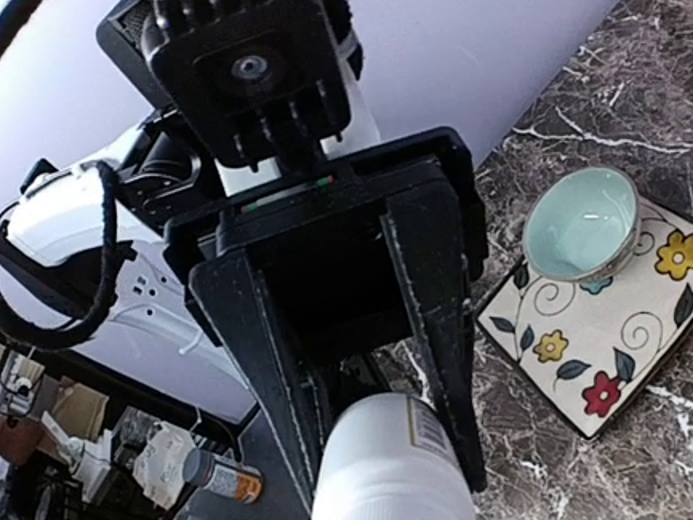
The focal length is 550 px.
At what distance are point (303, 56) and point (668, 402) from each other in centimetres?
40.4

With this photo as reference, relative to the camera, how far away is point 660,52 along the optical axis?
0.57m

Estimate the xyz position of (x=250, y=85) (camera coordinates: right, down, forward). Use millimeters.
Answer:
(-20, -36, 109)

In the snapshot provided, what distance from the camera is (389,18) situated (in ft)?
2.20

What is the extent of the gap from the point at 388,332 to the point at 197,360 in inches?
26.64

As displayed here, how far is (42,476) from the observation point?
291.1 centimetres

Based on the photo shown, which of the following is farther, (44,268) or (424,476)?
(44,268)

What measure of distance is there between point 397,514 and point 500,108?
754mm

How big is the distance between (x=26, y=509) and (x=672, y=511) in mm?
3696

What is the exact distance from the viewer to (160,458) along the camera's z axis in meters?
0.91

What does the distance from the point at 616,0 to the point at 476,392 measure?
0.66m

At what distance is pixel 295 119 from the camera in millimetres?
122

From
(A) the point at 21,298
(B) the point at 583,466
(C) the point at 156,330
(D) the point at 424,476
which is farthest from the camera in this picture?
(A) the point at 21,298

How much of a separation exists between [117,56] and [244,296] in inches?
5.44

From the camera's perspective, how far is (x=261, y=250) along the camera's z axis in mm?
156

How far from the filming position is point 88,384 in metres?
0.74

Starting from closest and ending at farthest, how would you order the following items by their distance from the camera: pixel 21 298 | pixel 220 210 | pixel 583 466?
pixel 220 210 < pixel 583 466 < pixel 21 298

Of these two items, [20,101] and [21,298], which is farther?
[21,298]

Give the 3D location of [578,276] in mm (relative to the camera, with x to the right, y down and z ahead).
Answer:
(191, 12, 425)

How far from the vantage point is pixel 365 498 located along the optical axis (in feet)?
0.30

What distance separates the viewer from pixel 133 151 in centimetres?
30.2

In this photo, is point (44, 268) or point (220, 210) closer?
point (220, 210)

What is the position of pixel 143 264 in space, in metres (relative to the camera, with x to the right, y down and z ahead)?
(-0.186, 0.003, 0.479)
